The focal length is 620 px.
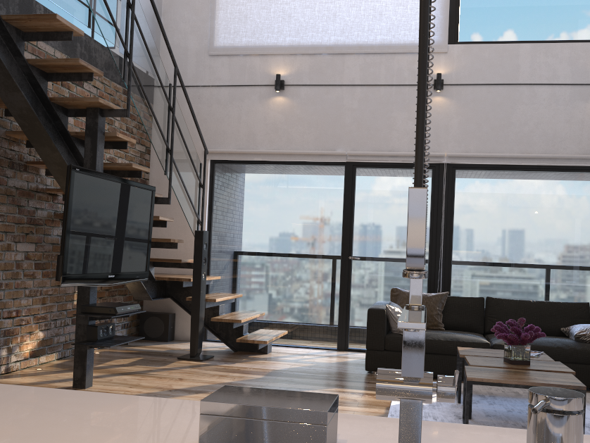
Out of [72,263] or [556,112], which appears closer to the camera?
[72,263]

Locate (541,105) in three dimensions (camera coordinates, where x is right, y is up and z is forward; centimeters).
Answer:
(253, 119, 636)

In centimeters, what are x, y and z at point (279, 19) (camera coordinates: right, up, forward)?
(-17, 222, 699)

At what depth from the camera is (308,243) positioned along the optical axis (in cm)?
685

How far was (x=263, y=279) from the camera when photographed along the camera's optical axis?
6.93 metres

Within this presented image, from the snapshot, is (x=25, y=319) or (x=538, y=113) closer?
(x=25, y=319)

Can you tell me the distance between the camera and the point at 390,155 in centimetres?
662

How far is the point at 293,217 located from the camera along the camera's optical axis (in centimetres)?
690

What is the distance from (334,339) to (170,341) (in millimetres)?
1802

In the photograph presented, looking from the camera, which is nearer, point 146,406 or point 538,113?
point 146,406

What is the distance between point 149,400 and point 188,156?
183 inches

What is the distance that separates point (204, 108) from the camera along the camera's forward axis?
23.4 ft

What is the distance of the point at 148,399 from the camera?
4.22 feet

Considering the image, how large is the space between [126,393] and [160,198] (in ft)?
5.52

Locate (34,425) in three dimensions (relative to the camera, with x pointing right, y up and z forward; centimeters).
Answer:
(-45, -35, 107)

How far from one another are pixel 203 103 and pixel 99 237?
317 cm

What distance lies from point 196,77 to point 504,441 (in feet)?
21.6

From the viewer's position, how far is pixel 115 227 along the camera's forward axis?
452cm

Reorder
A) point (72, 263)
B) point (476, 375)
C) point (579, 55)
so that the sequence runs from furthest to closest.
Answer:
point (579, 55) → point (72, 263) → point (476, 375)

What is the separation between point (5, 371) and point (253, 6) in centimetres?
453

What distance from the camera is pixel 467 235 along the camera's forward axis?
651 centimetres

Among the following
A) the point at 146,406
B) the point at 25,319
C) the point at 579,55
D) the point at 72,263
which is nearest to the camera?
the point at 146,406

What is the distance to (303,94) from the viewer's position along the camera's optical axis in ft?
22.6
